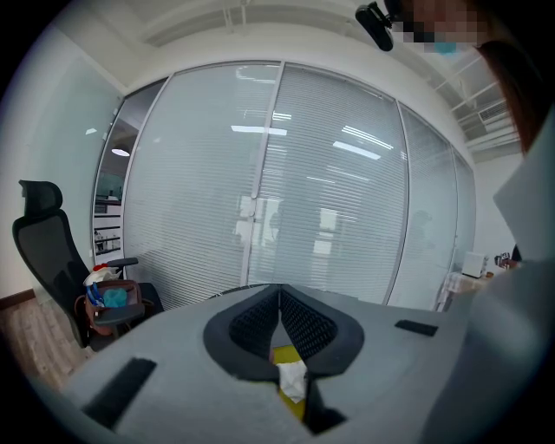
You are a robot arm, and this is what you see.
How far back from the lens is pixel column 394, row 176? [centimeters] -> About 72.3 centimetres
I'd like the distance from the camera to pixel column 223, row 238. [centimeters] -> About 69.9 centimetres
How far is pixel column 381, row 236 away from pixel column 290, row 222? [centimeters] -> About 61.9 centimetres
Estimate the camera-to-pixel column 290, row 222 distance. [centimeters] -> About 71.0 centimetres
